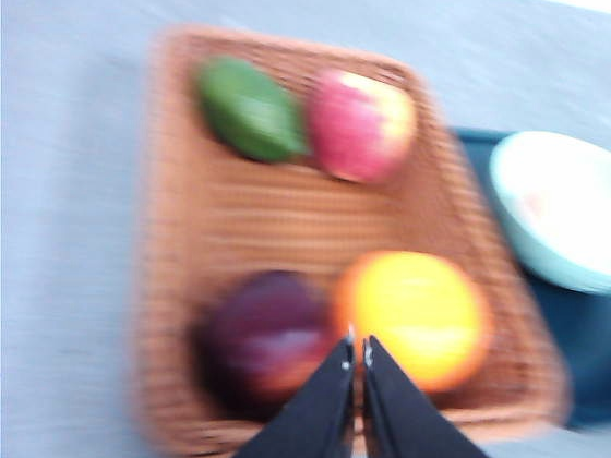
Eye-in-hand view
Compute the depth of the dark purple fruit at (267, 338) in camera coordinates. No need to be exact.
218 mm
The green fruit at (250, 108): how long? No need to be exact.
92 mm
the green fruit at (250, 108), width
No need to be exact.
55 mm
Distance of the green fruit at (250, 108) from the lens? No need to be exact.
328 mm
